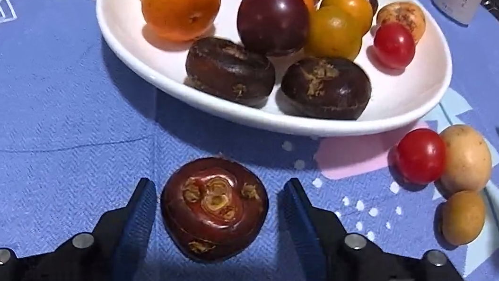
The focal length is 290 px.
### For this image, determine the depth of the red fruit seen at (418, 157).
Roughly 120mm.

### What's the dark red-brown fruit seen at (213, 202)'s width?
Roughly 40mm.

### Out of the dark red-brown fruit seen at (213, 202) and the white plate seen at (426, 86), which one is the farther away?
The white plate.

